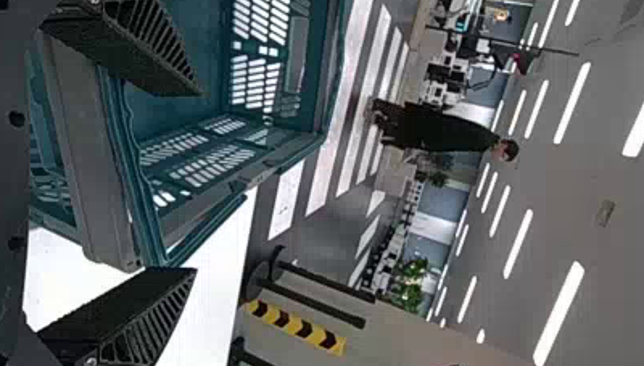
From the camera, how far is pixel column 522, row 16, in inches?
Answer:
456.6
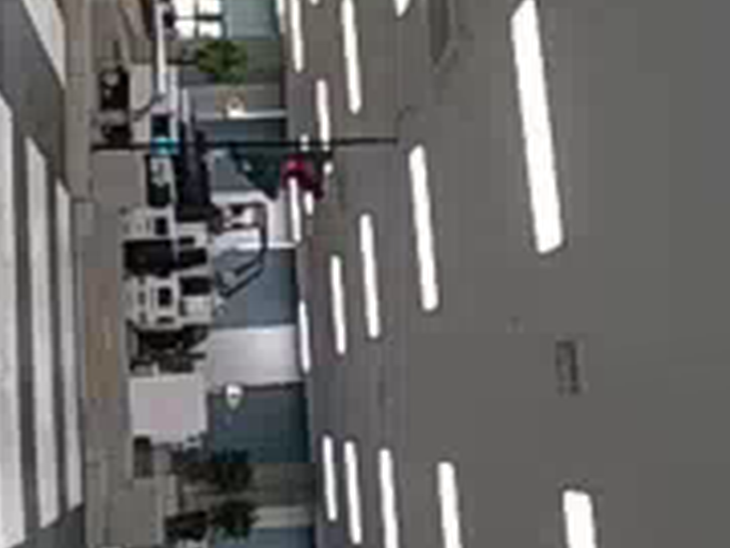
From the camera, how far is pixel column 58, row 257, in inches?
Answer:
222.3
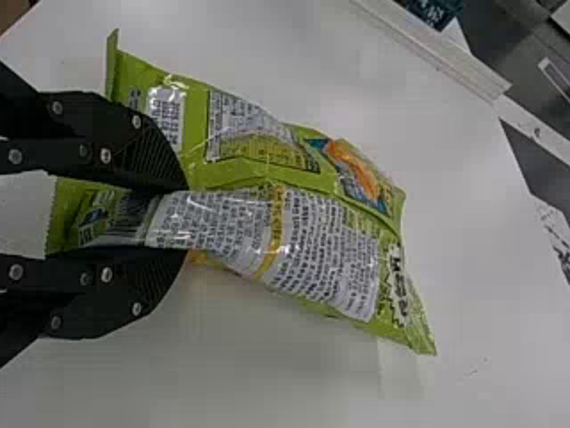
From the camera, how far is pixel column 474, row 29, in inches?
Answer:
168.8
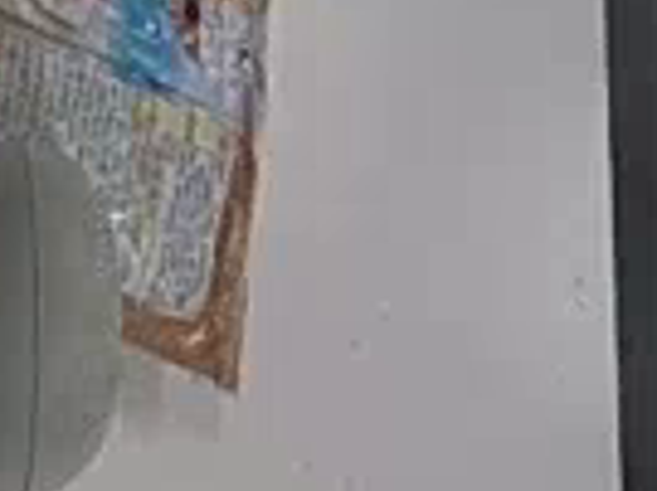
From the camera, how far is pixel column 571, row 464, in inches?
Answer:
20.6
